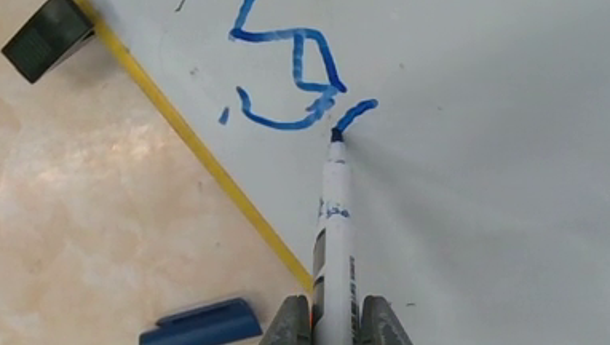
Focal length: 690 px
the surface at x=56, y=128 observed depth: 9.7 inches.
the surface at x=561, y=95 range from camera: 5.7 inches.
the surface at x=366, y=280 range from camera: 8.2 inches.
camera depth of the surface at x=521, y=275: 6.9 inches.
